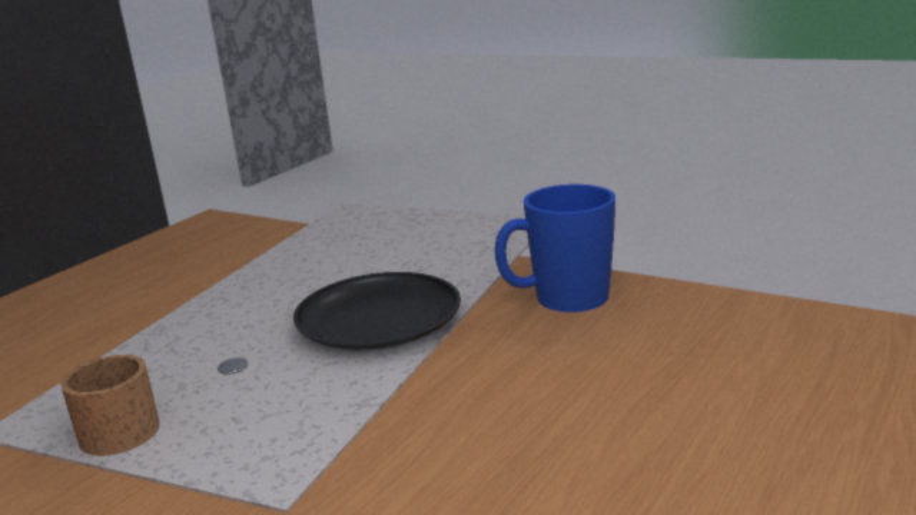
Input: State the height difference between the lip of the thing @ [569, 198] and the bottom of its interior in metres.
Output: 0.09m
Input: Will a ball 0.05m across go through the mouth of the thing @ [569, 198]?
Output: yes
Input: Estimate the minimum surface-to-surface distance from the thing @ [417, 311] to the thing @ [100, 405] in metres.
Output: 0.13m
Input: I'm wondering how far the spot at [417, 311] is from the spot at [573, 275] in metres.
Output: 0.14m
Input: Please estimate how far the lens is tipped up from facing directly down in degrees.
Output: 68°
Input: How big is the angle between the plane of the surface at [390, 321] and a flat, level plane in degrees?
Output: 0°
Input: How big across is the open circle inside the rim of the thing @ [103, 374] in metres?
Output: 0.05m
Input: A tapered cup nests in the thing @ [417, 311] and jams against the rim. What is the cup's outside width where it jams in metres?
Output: 0.14m
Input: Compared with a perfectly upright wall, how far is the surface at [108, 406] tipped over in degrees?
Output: 0°
